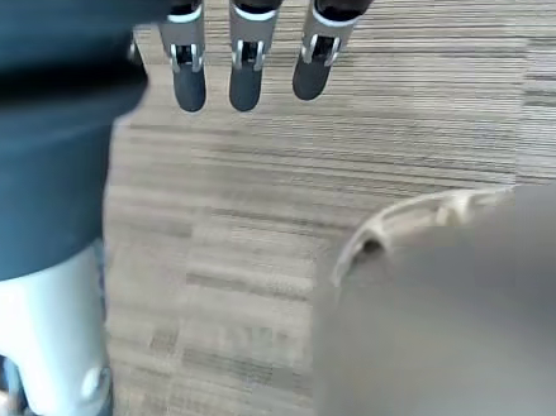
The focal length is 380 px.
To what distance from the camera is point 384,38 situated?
66.5 centimetres

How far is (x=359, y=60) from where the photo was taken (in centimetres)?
66.5

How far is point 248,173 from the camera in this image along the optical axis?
65.2 centimetres

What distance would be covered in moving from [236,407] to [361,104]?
1.682ft

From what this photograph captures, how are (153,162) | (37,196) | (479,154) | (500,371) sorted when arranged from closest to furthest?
(37,196) → (500,371) → (479,154) → (153,162)

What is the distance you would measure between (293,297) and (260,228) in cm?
12.0

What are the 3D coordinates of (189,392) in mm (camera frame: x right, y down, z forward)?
(-140, 291, 593)

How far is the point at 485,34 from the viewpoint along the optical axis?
2.085ft

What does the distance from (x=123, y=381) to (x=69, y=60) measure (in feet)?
2.24

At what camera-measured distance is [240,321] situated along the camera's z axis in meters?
0.60

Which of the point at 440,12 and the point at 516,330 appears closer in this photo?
the point at 516,330

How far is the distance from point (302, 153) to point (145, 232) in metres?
0.31

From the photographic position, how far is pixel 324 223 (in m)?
0.61

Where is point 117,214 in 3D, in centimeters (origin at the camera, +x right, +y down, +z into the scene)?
(-30.5, 1.2, 69.1)

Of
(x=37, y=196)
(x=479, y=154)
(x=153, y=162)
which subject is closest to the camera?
(x=37, y=196)

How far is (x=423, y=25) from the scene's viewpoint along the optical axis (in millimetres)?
659

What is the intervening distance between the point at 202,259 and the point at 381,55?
17.83 inches

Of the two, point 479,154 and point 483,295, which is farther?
point 479,154

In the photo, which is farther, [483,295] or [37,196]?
[483,295]

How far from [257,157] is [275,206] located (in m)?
0.09

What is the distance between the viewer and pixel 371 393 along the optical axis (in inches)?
5.05

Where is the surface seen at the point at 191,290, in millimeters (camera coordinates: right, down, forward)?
(-144, 138, 627)

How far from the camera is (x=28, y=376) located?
0.242 feet
